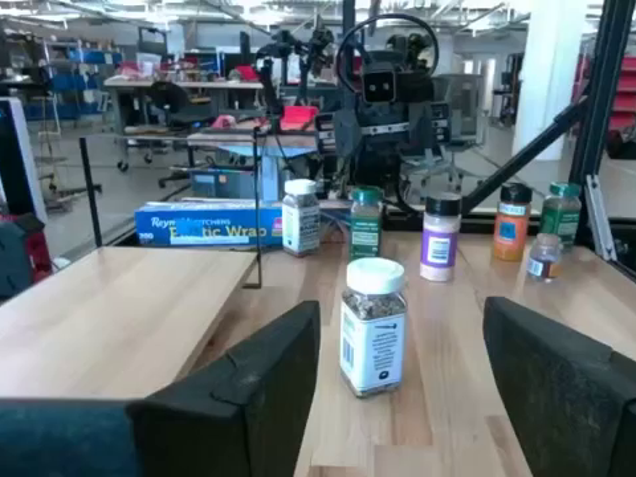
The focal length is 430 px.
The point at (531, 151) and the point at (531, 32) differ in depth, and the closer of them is the point at (531, 151).
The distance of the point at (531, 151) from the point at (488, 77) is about 3260 millimeters.
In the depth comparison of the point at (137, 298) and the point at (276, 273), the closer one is the point at (137, 298).
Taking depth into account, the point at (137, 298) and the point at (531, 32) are 3705 millimeters apart.
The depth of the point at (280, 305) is 500 millimeters.
